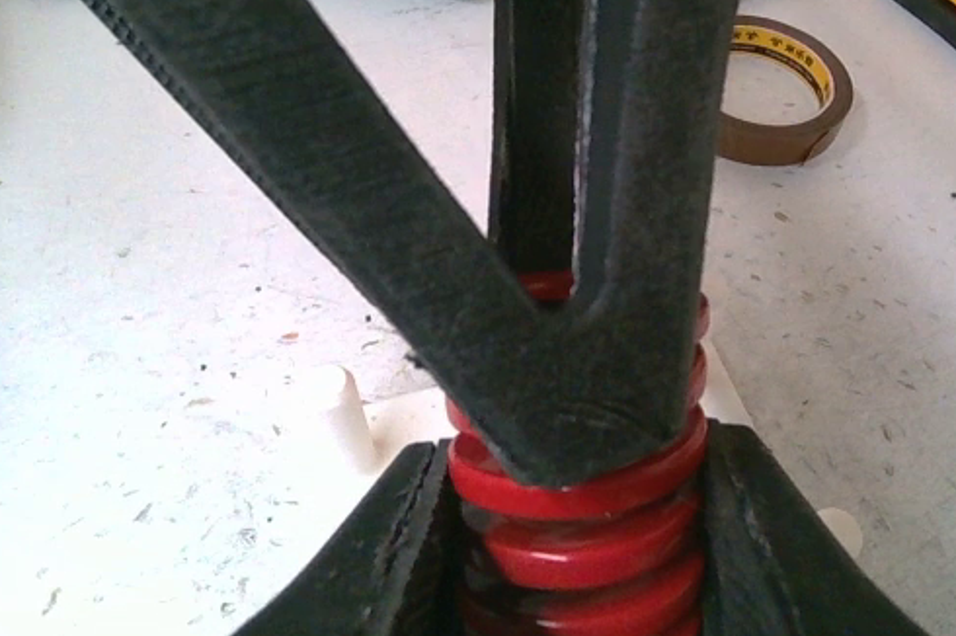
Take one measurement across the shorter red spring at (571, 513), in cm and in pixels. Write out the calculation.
Real span ≈ 2.6 cm
Edge pixels: (463, 513), (697, 513)
Span in pixels = 697 - 463 = 234 px
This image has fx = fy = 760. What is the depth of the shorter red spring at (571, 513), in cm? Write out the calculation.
Depth = focal length · real span / span in pixels = 760 · 2.6 / 234 = 8.4 cm
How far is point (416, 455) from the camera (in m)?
0.086
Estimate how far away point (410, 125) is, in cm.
37.8
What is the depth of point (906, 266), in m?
0.347
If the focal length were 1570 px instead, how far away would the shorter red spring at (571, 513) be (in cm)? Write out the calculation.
Depth = focal length · real span / span in pixels = 1570 · 2.6 / 234 = 17.4 cm
